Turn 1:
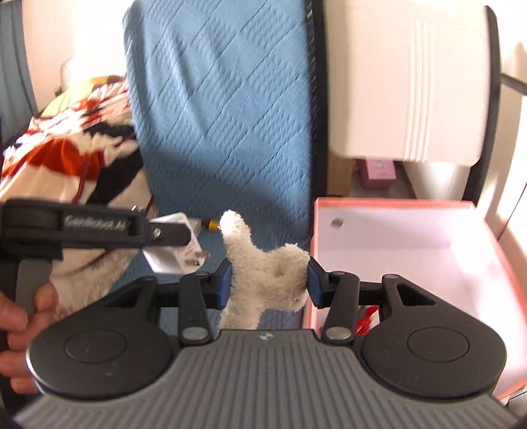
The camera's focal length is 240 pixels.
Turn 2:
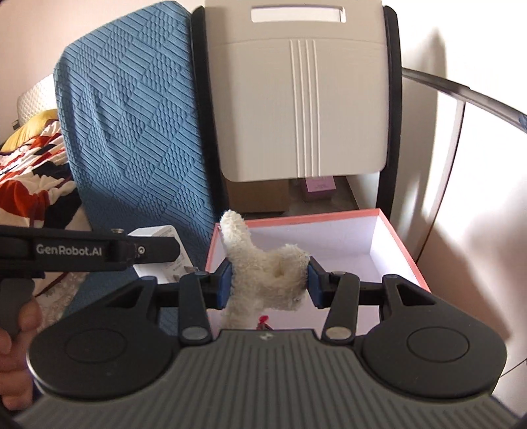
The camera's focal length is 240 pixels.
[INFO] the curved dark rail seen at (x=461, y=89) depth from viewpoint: 30 cm
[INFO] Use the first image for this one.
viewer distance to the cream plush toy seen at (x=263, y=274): 13 cm
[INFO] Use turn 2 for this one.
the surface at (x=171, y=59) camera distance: 32 cm
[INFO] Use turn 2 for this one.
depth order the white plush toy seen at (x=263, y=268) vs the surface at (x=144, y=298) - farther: the white plush toy seen at (x=263, y=268)
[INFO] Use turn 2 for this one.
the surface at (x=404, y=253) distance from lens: 33 cm
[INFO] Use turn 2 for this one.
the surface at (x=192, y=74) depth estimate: 33 cm
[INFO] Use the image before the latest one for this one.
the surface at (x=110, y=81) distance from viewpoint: 117 cm
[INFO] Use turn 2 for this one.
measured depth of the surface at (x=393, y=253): 36 cm
